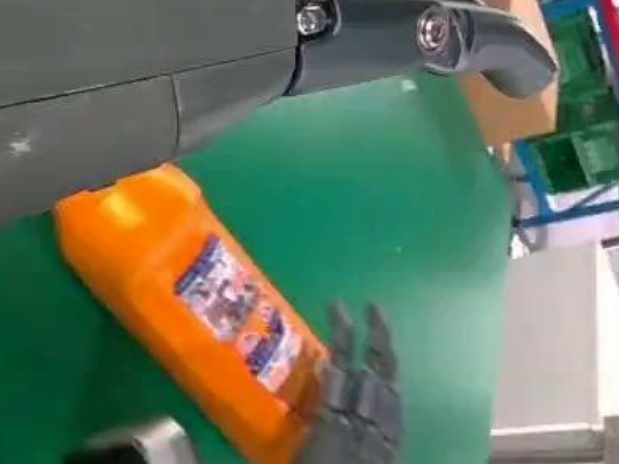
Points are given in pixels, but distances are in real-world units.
Prompt: How far is the spot at (286, 387) located from the spot at (188, 341)? Reply in plain English.
Response: Close to 75 mm.

Prompt: The spot at (123, 212) — depth? Reply in plain English.
Response: Somewhere near 363 mm.

Prompt: quick q: the spot at (258, 400) under 810 mm from the cam? Answer yes or no.
Response: Yes

Prompt: Estimate the distance from the camera to the spot at (168, 322). Reply in plain English.
Response: Estimated at 380 mm.

Prompt: Measure the spot at (213, 377) to the spot at (168, 322), straight line. Reply in plain English.
Response: Approximately 45 mm.

